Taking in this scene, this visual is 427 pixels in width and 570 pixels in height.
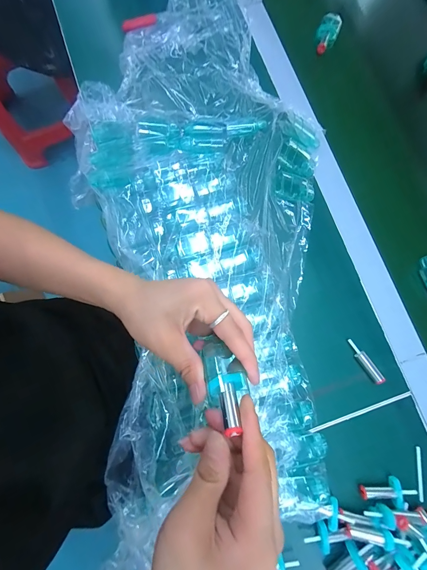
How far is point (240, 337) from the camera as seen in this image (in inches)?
9.23

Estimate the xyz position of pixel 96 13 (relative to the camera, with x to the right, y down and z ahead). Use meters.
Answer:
(-0.281, -0.655, 0.679)

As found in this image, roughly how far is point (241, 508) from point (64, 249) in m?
0.269

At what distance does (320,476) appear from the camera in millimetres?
332

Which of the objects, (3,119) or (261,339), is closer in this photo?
(261,339)

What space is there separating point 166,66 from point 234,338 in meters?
0.432

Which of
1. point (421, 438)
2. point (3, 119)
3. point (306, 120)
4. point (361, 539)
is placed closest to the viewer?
point (361, 539)

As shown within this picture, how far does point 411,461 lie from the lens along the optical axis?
350mm

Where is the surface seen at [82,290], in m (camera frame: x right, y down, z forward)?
(-0.128, 0.005, 0.275)

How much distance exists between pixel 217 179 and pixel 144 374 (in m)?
0.278

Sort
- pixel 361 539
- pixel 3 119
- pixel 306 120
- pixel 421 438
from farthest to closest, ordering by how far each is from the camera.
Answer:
1. pixel 3 119
2. pixel 306 120
3. pixel 421 438
4. pixel 361 539

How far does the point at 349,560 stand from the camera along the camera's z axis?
318 millimetres

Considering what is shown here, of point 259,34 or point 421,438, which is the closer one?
point 421,438

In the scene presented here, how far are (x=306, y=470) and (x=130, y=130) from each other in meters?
0.513

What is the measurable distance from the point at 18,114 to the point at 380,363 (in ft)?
5.798

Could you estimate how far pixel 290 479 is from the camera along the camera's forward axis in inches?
12.66

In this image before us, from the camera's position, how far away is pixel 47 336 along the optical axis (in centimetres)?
38.3

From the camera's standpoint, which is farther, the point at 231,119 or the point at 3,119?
the point at 3,119

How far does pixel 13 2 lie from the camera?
2.067 feet

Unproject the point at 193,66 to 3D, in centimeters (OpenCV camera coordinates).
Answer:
(-3.1, -33.8, 43.7)

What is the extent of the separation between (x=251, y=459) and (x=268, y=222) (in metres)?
0.290

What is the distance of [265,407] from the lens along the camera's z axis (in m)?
0.335

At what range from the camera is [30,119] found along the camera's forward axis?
1.373m
